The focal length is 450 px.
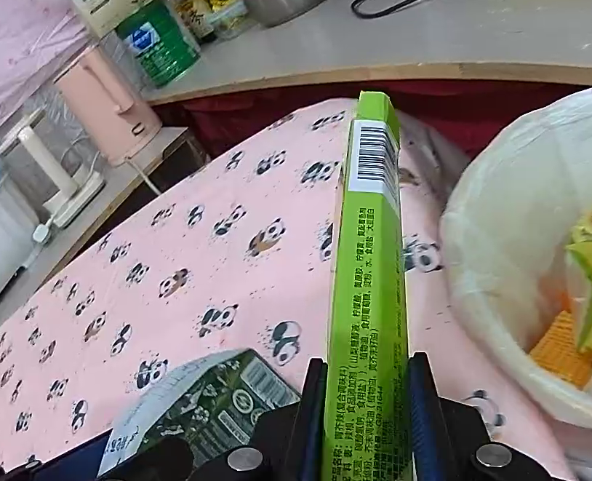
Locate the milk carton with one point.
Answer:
(206, 406)

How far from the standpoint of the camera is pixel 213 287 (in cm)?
35.8

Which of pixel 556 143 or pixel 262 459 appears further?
pixel 556 143

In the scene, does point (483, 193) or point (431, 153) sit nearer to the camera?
point (483, 193)

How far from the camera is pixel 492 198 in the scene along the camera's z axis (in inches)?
10.57

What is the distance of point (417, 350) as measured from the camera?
214mm

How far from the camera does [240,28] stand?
921mm

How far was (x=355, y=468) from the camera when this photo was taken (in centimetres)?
8.8

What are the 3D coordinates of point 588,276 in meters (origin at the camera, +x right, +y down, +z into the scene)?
(0.210, 0.025, 0.276)

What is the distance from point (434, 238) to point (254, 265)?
0.469ft

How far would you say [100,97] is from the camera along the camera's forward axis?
2.670 feet

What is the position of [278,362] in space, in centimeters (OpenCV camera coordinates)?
(-1.2, 7.3, 26.5)

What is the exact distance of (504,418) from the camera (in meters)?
0.166

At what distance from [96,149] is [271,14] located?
477 millimetres

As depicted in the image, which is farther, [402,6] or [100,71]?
[100,71]

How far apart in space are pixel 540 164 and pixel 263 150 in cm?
28.3

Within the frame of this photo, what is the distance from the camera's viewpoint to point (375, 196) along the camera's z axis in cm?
13.0

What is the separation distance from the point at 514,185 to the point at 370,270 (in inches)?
8.39
